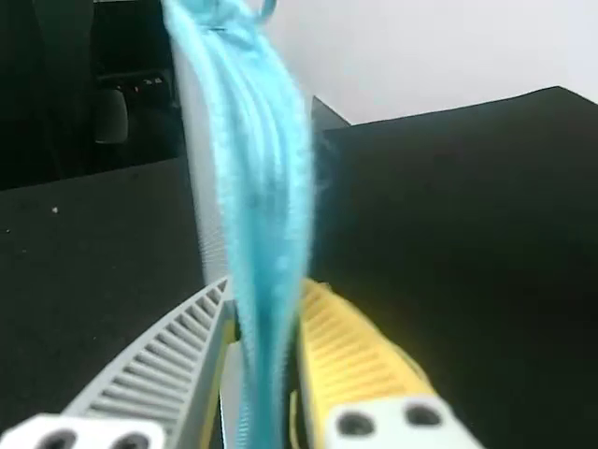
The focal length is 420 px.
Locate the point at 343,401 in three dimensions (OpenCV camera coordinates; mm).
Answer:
(11, 37, 86)

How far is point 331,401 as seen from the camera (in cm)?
8.5

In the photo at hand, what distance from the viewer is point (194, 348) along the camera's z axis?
103mm

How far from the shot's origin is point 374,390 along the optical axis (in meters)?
0.088

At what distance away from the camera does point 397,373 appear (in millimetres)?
91

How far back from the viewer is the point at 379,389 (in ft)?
0.291

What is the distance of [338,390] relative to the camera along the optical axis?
88 millimetres

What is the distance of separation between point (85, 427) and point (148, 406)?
0.54 inches

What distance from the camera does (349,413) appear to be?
80mm

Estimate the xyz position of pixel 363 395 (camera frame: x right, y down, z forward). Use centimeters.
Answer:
(1.5, 3.6, 8.7)

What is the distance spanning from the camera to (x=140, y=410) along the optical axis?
0.273 ft

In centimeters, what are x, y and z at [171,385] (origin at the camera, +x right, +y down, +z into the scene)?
(-2.5, 3.5, 9.0)

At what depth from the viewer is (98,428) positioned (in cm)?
7.2
